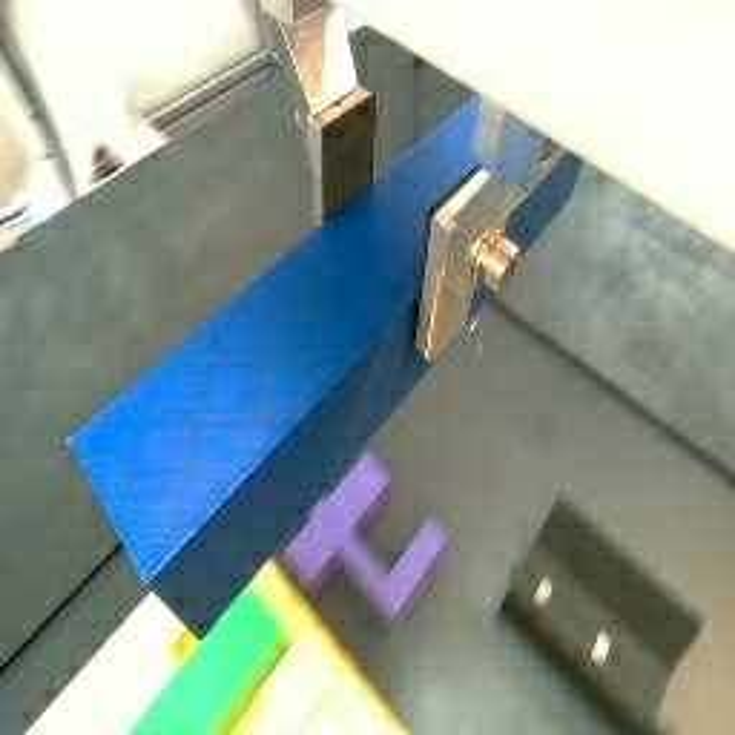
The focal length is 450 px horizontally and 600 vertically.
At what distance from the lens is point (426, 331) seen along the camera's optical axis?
14.2cm

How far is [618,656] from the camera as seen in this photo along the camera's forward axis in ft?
1.150

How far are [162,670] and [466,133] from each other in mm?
314

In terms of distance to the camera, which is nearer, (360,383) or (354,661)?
(360,383)

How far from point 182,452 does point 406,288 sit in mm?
77

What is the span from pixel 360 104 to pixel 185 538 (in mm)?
114

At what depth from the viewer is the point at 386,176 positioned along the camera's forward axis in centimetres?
17.6

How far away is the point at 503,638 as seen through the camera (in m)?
0.365

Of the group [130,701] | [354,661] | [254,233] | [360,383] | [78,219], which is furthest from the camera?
[254,233]

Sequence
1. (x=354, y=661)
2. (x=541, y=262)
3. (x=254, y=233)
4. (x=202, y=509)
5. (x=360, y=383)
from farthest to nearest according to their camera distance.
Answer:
(x=541, y=262) > (x=254, y=233) > (x=354, y=661) > (x=360, y=383) > (x=202, y=509)

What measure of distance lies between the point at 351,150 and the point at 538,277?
425 mm

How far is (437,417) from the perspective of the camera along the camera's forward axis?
469 mm

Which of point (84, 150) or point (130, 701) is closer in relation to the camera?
point (130, 701)

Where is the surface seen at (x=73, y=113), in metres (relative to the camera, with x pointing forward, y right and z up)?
(0.462, -0.297, 0.201)

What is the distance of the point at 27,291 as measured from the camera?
36.2 cm

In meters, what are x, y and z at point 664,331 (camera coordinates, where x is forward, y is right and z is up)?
(0.457, 0.314, 0.030)

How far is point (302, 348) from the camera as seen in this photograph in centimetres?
13.6

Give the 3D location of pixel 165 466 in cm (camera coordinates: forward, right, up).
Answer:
(11.5, -5.0, -1.9)

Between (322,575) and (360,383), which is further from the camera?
(322,575)

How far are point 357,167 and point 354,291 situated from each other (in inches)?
1.53

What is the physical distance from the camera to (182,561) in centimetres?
10.8

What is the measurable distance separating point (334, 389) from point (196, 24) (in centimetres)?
94.1

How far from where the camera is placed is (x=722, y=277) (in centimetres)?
42.9
